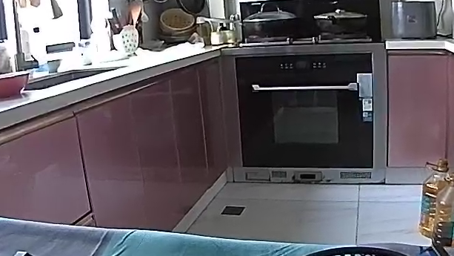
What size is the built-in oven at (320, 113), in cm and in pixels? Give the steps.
Physical size ≈ 82.1 cm
Edge pixels: (238, 113), (384, 113)
Size in the image = 384 − 238 = 146 px
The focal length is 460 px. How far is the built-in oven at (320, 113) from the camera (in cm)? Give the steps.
Depth = focal length × physical size / size in the image = 460 × 82.1 / 146 = 258.7 cm
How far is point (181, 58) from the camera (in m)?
2.029
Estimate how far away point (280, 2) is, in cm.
269.9
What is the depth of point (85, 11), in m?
2.473
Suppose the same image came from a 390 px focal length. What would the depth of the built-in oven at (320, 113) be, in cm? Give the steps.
Depth = focal length × physical size / size in the image = 390 × 82.1 / 146 = 219.3 cm
